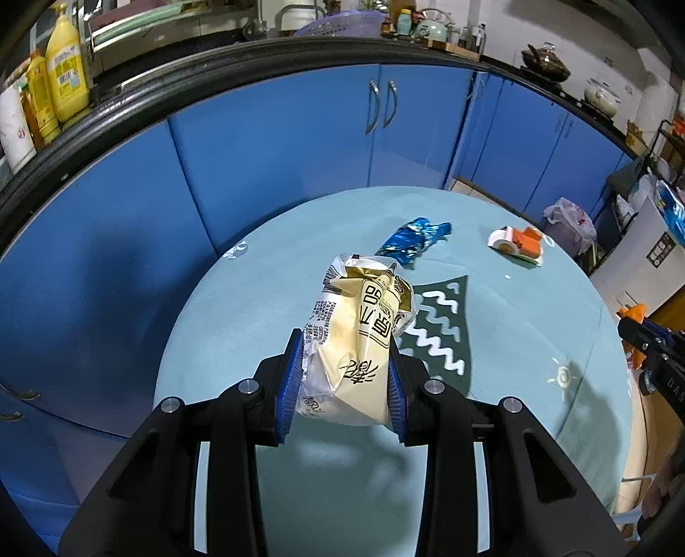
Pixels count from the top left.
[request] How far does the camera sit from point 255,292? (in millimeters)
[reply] 244 millimeters
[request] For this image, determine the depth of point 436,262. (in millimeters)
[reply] 273 millimeters
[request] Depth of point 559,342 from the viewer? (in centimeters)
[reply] 20.9 centimeters
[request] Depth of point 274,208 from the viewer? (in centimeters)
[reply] 37.7 centimeters
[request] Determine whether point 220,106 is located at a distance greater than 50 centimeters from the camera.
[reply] no
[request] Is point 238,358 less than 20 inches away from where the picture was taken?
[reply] yes
